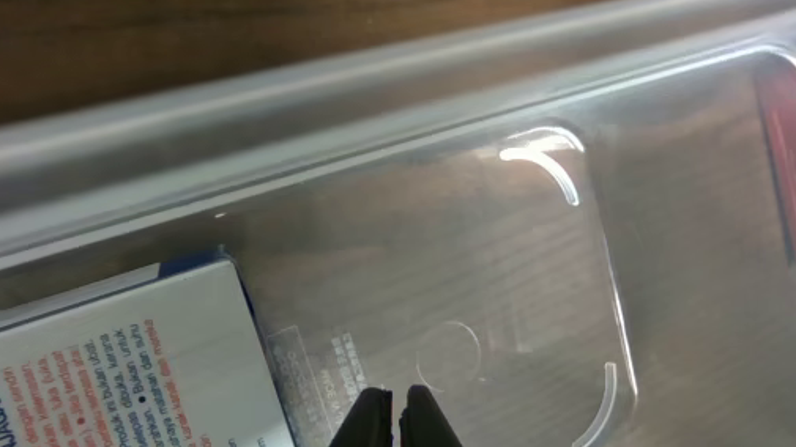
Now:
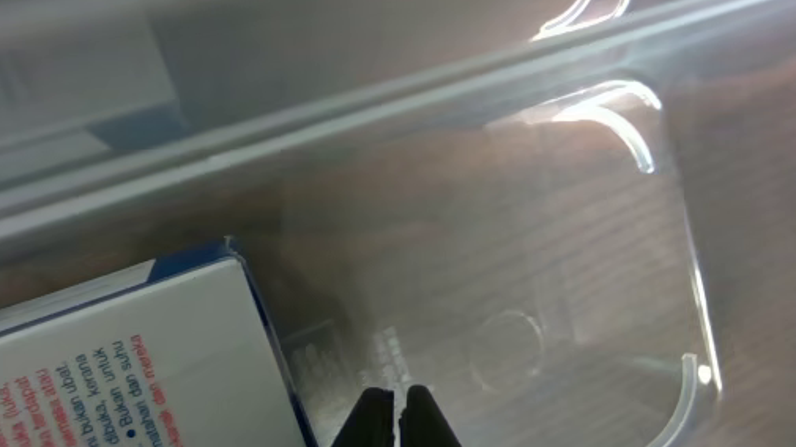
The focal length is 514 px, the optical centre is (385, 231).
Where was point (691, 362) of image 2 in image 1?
[611, 371]
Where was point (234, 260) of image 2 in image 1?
[228, 261]
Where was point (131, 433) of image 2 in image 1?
[142, 399]
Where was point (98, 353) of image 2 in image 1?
[118, 333]
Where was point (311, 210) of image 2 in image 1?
[288, 229]
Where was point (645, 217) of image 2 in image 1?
[571, 244]
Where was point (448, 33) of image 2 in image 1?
[406, 87]
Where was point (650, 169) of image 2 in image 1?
[575, 202]
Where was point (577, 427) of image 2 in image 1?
[513, 422]
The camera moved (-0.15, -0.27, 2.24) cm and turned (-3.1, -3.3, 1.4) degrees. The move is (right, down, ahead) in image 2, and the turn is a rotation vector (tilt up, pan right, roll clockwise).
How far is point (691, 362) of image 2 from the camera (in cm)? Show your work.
Same point in image 1: (611, 371)
Lens distortion: small
Corrected for the turn = (611, 371) rotated by (3.1, 3.3, -1.4) degrees = (647, 339)
Parallax in x = 647 − 691 = -44 px
Pixels from centre = 647 − 385 = 262 px
Depth = (focal length × move right − pixels from centre × move ahead) ÷ parallax = (514 × (-0.15) − 262 × 2.24) ÷ (-44) = (-77.1 − 586.88) ÷ (-44) = -663.98 ÷ (-44) = 15.1 cm
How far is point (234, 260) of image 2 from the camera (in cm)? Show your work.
Same point in image 1: (228, 261)
Lens distortion: small
Corrected for the turn = (228, 261) rotated by (3.1, 3.3, -1.4) degrees = (261, 236)
Parallax in x = 261 − 234 = 27 px
Pixels from centre = 261 − 385 = -124 px
Depth = (focal length × move right − pixels from centre × move ahead) ÷ parallax = (514 × (-0.15) − (-124) × 2.24) ÷ 27 = (-77.1 − (-277.76)) ÷ 27 = 200.66 ÷ 27 = 7.4 cm
